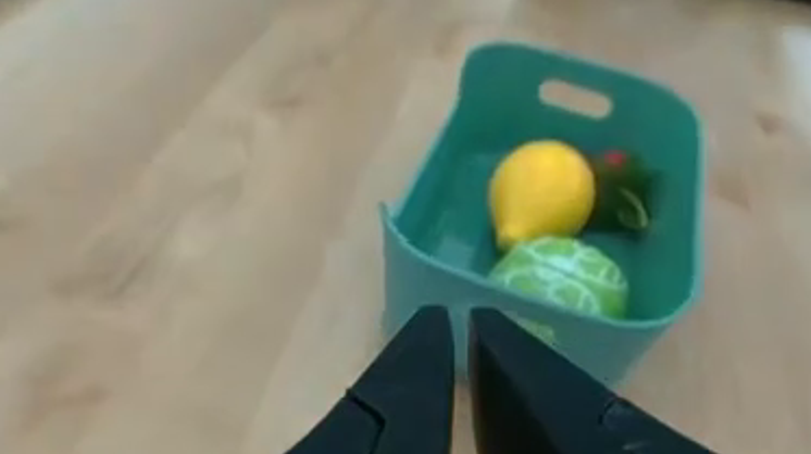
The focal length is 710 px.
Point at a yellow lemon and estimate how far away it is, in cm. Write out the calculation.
Location: (542, 179)
Edges: (490, 201), (593, 180)
Apparent size = √((593 - 490)² + (201 - 180)²) = 105 px
Physical size ≈ 4.2 cm
Distance from the camera = focal length · physical size / apparent size = 710 · 4.2 / 105 = 28.4 cm
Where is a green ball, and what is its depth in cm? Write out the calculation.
Location: (553, 268)
Edges: (506, 252), (626, 292)
Apparent size = √((626 - 506)² + (292 - 252)²) = 126 px
Physical size ≈ 4.3 cm
Distance from the camera = focal length · physical size / apparent size = 710 · 4.3 / 126 = 24.2 cm
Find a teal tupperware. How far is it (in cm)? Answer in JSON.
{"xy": [435, 227], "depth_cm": 30.4}
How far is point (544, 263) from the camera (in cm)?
24.2
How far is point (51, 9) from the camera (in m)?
0.406
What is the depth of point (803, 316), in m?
0.299
